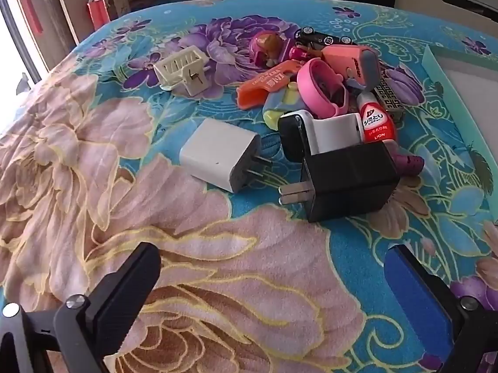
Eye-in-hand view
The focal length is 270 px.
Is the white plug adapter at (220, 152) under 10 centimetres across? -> yes
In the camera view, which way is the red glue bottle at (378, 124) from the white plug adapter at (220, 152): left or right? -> right
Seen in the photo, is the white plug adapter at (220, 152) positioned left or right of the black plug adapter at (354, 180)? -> left
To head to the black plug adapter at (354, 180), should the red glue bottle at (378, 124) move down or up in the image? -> down
